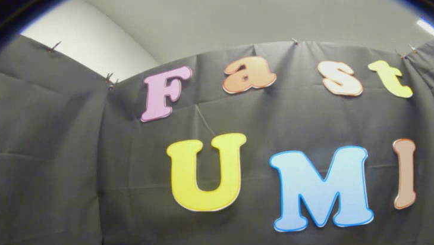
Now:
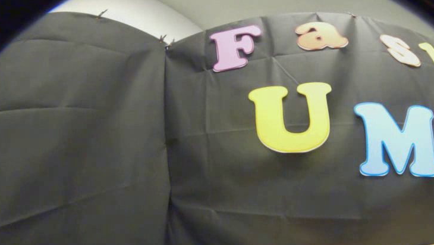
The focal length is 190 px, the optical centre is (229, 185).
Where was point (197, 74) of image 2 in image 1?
[127, 123]
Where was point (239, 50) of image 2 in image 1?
[166, 97]
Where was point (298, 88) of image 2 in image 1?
[213, 141]
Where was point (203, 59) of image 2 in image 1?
[134, 106]
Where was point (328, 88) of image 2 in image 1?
[243, 139]
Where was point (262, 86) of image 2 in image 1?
[180, 140]
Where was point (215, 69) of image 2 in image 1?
[142, 119]
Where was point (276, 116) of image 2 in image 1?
[190, 173]
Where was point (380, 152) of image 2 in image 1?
[297, 206]
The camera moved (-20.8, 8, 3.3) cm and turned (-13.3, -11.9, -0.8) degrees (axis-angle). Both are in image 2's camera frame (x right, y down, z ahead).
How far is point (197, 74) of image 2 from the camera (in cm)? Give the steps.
Match in image 1: (127, 123)
Lens distortion: too large to triangulate
Depth by eye ~ 91.2 cm
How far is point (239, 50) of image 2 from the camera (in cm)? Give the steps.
Match in image 1: (166, 97)
Lens distortion: too large to triangulate
Depth by eye ~ 80.0 cm
